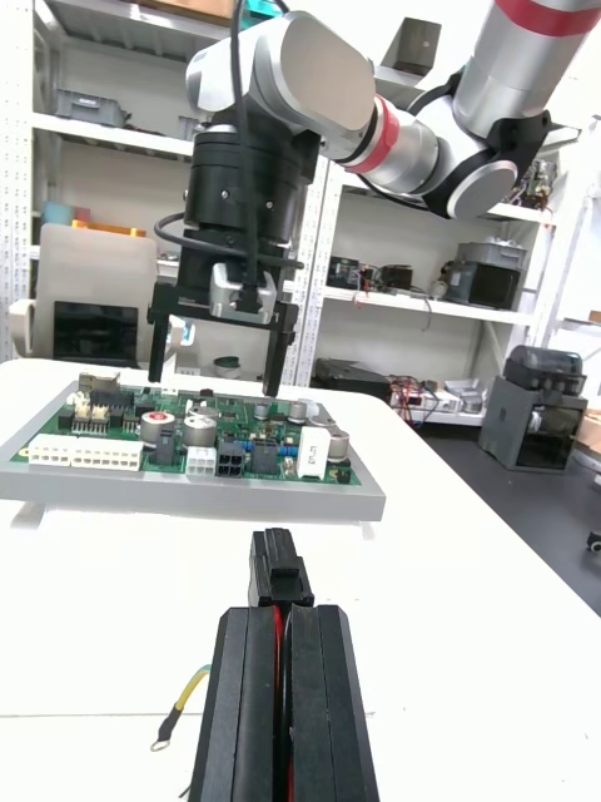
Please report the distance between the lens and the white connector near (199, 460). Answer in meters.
0.244 meters
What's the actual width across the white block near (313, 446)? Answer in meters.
0.014 meters
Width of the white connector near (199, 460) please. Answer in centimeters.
1.4 centimeters
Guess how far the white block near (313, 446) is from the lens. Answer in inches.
9.7 inches
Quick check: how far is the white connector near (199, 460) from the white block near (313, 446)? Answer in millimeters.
57 millimeters
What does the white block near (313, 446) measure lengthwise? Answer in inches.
1.0 inches
